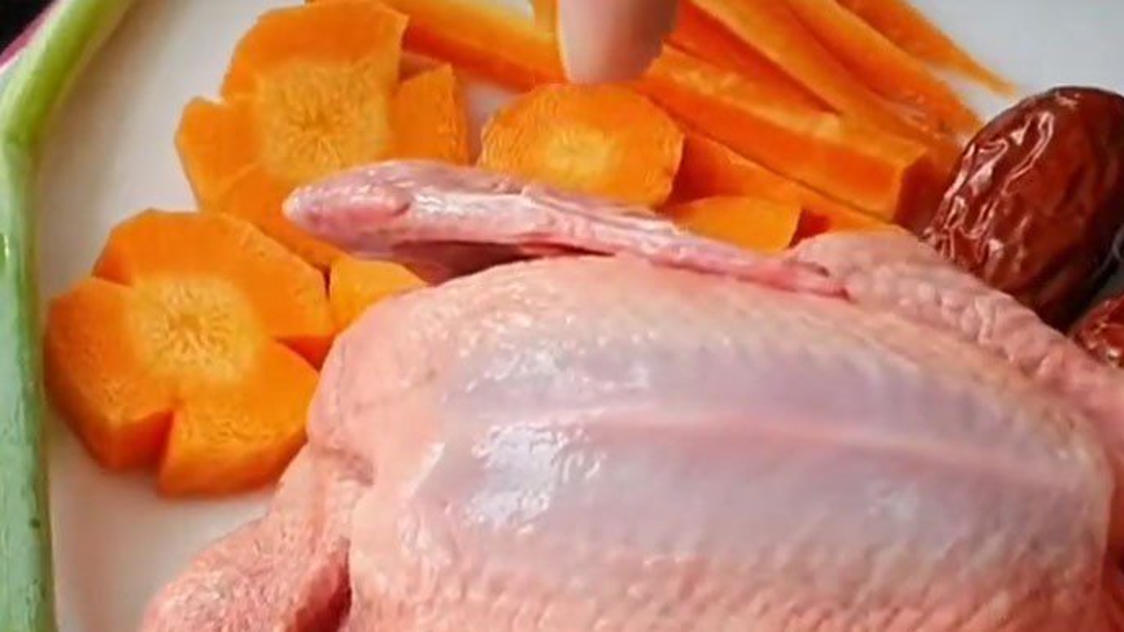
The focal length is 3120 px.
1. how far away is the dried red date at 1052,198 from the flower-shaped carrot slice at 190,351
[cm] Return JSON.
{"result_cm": 12.0}
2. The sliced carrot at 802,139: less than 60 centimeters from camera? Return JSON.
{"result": true}
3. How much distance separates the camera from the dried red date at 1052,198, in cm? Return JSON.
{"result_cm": 43.2}
